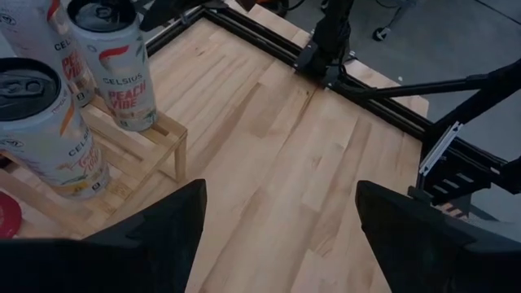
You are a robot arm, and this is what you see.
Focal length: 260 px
Suppose you stand behind the camera facing the same way. Which shoulder, left or right, is the silver can at column 35, row 28 farther from?
[A] left
[B] right
=> B
Scanning the gripper right-to-left across the camera view, does it line up with the silver can at column 35, row 28 before or after crossing where it is now?
[A] after
[B] before
=> A
